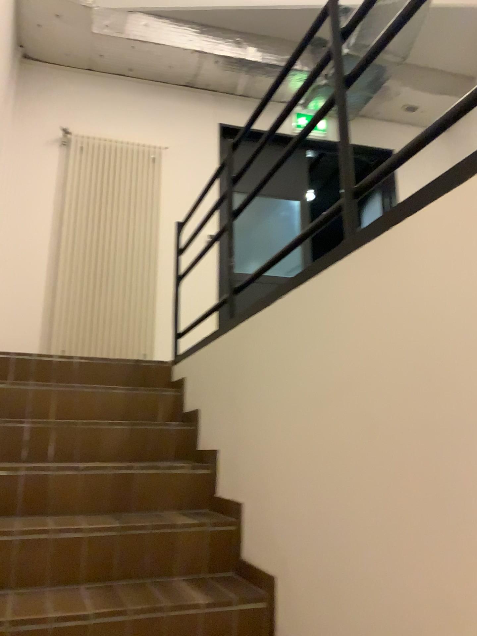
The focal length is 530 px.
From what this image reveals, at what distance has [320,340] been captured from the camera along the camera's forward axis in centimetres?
150

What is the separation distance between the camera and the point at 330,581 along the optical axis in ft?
4.26

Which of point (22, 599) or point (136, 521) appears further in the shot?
point (136, 521)

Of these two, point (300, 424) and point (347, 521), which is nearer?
point (347, 521)

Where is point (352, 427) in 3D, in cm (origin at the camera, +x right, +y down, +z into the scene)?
(28, 29, 130)

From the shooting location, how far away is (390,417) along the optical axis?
1.18 m

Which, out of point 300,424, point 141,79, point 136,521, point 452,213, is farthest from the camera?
point 141,79

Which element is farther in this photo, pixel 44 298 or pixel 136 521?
pixel 44 298

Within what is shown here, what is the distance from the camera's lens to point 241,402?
1.96 meters

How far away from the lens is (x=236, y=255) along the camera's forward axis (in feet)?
15.0

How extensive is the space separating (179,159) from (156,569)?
146 inches

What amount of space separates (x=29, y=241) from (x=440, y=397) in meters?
3.84

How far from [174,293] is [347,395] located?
6.61 feet

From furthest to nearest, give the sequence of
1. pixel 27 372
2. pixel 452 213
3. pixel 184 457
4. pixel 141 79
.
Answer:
pixel 141 79 → pixel 27 372 → pixel 184 457 → pixel 452 213

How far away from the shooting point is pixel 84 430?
2365mm

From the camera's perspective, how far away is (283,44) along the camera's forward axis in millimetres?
4582

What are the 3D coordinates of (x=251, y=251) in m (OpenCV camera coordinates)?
(0.12, -0.53, 4.64)

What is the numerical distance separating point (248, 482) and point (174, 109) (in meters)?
3.98

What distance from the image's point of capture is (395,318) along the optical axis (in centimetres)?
120

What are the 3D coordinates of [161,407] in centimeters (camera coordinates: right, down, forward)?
(-38, 48, 264)

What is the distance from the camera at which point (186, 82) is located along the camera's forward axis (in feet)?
16.3

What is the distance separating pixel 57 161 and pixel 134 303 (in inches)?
54.5

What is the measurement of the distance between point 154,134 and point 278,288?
3435 millimetres
